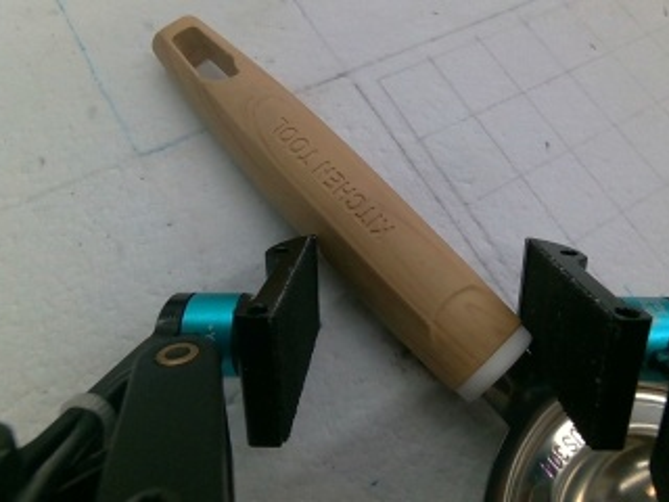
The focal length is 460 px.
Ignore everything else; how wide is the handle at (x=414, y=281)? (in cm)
roughly 2.2 cm

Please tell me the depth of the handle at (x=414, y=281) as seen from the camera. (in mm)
roughly 96 mm

